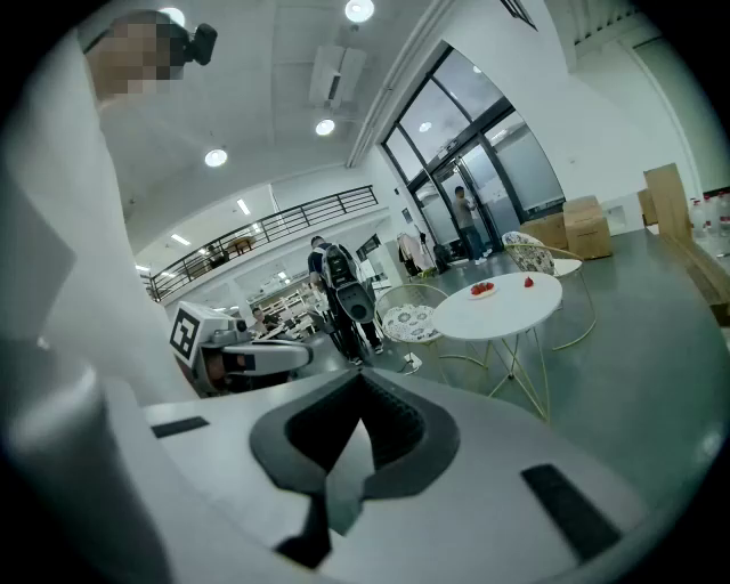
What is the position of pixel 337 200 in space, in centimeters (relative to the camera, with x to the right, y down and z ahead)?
(-83.1, -283.7, 513.2)

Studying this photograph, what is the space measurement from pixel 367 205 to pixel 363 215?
0.461 m

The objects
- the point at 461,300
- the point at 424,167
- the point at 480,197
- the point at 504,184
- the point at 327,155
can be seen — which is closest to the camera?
the point at 461,300

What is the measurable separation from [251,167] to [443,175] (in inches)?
211.05

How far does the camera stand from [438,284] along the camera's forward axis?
11.967 ft

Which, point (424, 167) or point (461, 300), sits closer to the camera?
point (461, 300)

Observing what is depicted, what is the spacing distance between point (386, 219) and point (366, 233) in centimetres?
83.5

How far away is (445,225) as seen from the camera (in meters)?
4.350

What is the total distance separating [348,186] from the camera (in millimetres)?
5273

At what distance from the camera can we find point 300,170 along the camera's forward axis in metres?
4.593

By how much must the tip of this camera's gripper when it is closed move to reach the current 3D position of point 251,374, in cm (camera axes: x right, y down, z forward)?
(-12.0, 4.4, 5.8)

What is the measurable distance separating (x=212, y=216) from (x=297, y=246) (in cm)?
282.6

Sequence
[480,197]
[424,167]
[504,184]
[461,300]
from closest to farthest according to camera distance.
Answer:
[461,300], [504,184], [480,197], [424,167]

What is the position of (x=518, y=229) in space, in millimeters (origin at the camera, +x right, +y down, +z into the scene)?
(3230, -1230, 2773)

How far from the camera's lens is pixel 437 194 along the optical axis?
4083 mm

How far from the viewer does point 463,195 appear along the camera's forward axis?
11.264 feet

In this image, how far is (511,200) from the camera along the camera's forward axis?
2.612 metres

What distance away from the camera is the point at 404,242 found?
16.121 feet

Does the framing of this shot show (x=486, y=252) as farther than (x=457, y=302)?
Yes

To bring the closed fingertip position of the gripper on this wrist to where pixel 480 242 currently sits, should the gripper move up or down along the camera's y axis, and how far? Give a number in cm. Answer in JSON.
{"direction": "up", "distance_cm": 117.0}

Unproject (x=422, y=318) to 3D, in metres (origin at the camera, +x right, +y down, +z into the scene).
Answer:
(0.404, 0.203, 1.128)

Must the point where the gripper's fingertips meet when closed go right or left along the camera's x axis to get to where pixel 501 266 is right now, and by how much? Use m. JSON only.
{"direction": "right", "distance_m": 2.546}

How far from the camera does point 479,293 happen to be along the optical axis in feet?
2.095

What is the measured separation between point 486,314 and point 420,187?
200.96 inches

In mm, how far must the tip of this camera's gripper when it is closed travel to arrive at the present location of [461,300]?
728

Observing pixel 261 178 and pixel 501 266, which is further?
pixel 261 178

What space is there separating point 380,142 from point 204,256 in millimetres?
6305
